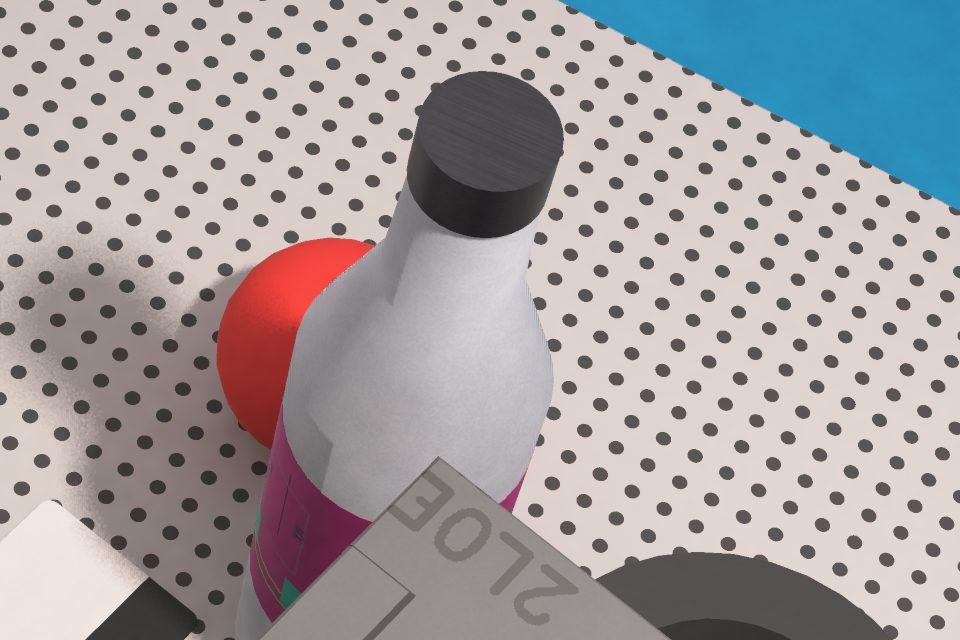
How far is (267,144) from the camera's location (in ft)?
3.011

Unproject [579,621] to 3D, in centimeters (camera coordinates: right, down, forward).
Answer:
(1.9, 5.9, 62.2)

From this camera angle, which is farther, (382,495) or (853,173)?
(853,173)

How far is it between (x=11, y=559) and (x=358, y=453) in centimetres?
16.3

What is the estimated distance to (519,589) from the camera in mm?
623

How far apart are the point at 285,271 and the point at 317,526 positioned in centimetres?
11.2

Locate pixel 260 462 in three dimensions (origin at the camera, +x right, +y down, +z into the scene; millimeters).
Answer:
(-60, 39, 862)

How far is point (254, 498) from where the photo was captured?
856 mm

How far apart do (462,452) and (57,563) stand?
0.173 metres

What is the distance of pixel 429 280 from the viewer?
0.668m

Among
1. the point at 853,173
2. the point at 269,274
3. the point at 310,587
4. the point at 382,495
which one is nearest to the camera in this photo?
the point at 310,587

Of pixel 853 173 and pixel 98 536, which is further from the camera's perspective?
pixel 853 173

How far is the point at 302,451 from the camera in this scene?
0.725 m

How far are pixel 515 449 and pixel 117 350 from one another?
19.4 cm

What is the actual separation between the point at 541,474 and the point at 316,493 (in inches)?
6.07

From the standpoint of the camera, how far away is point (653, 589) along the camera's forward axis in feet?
2.642

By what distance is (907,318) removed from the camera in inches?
36.29

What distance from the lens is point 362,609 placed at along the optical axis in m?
0.615

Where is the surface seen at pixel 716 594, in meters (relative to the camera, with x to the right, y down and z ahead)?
(0.060, 0.070, 0.808)

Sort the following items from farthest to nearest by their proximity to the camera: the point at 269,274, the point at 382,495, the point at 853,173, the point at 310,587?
1. the point at 853,173
2. the point at 269,274
3. the point at 382,495
4. the point at 310,587

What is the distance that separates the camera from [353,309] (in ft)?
2.282

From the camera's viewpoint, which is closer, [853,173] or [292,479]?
[292,479]

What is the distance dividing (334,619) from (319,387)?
104 mm
